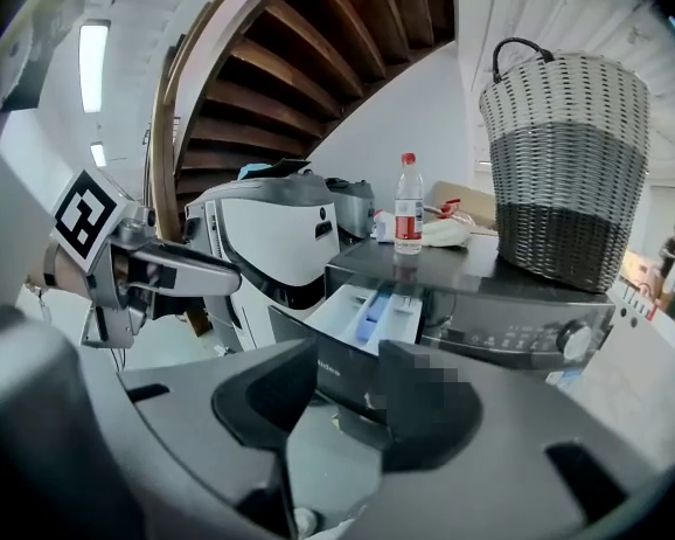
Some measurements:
At what distance from the camera does the surface at <385, 92> appear?
(A) 64.7 centimeters
(B) 37.1 centimeters
(C) 113.0 centimeters
(D) 21.2 centimeters
(C)
Taking 200 centimeters as the threshold, is the surface at <203, 323> beyond it from the camera?
(A) Yes
(B) No
(B)
How far do you reckon the surface at <196, 316> is from the surface at <482, 156>?
(A) 537.6 centimeters
(B) 1087.9 centimeters
(A)
Where along the depth axis is the surface at <482, 156>, counting from the camera?
(A) 485.4 centimeters
(B) 267.4 centimeters
(B)
Does the surface at <362, 127> lie beyond 60 centimeters of the camera?
(A) No
(B) Yes
(B)
